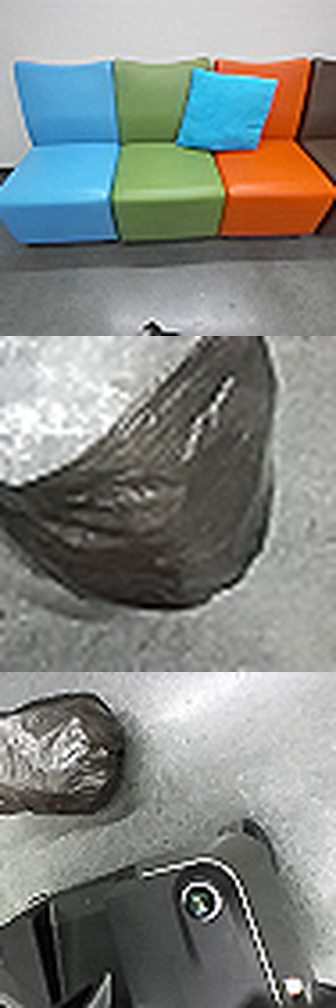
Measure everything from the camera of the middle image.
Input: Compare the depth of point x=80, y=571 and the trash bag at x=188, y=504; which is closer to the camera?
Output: trash bag at x=188, y=504
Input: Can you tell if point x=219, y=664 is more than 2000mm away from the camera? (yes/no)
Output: No.
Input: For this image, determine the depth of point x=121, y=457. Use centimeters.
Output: 28.4
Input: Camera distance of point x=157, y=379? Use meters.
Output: 0.288
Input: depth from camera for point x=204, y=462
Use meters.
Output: 0.335
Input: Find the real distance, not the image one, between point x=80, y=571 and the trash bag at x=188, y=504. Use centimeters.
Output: 12.5
